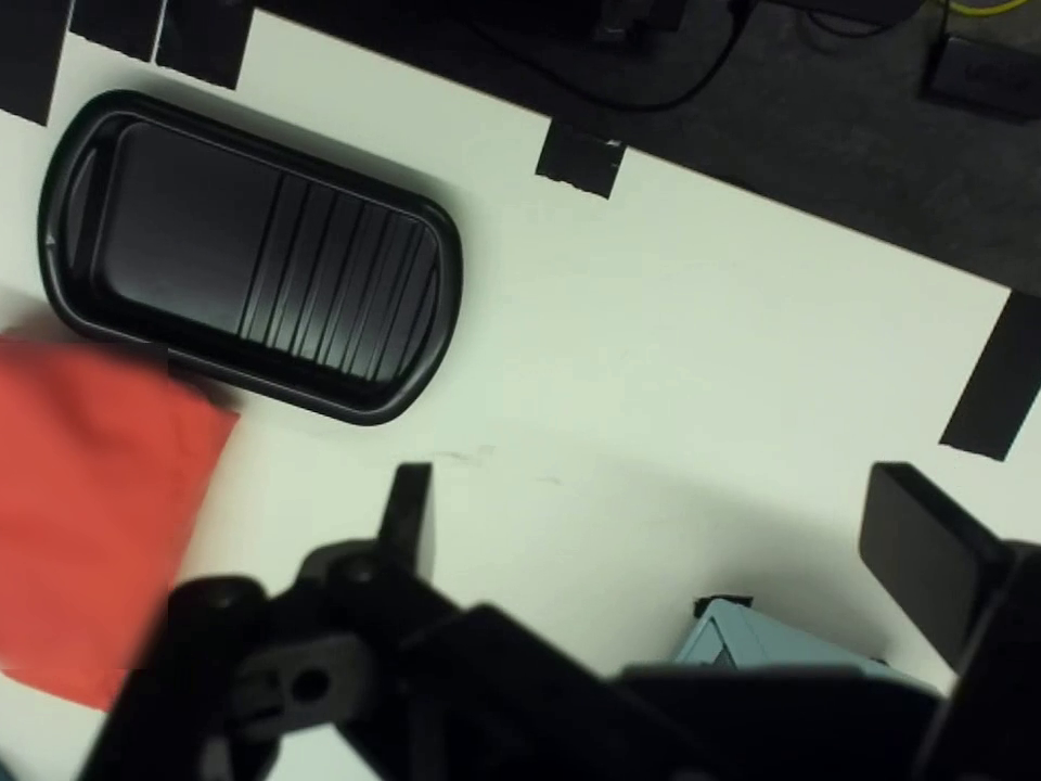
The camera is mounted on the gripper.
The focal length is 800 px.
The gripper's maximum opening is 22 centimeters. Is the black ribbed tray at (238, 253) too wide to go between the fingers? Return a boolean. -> false
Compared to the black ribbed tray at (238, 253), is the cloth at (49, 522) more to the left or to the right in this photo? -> left
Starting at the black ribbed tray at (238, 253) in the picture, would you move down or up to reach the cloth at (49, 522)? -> down
